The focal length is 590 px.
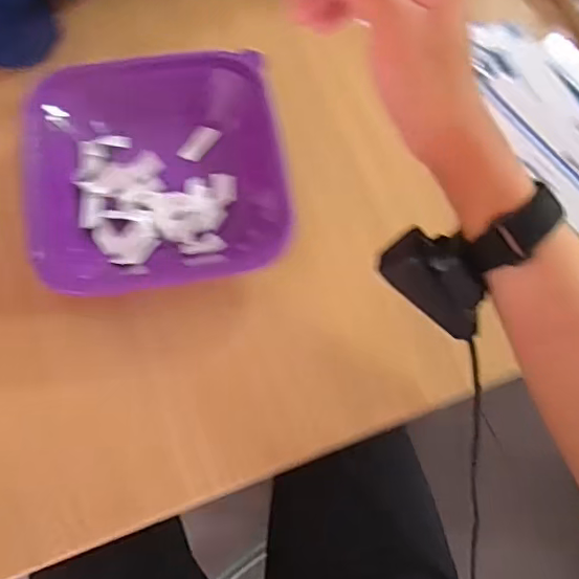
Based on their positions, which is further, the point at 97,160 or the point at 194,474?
the point at 97,160

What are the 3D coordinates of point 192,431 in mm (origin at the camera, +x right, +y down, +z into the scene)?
(-66, 97, 404)

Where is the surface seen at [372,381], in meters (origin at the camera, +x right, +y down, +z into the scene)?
(0.060, 0.065, 0.421)

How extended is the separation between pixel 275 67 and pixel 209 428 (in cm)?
30.4

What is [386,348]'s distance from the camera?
42.8 centimetres

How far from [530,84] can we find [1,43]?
43.2 cm

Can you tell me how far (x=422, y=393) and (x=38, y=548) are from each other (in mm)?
273

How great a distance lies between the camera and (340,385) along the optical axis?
42.1cm

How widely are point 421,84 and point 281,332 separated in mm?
207

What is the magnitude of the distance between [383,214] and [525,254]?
0.165 meters

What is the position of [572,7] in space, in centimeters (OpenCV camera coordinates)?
(25.7, -25.6, 52.3)

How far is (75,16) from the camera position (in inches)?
18.88

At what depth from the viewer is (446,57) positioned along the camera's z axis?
0.933ft

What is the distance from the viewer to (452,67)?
0.944 feet

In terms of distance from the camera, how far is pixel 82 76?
438 millimetres

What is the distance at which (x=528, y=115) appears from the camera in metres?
0.496

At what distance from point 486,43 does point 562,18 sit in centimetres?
8.1

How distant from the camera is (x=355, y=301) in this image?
0.436m

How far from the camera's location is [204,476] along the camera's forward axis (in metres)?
0.395
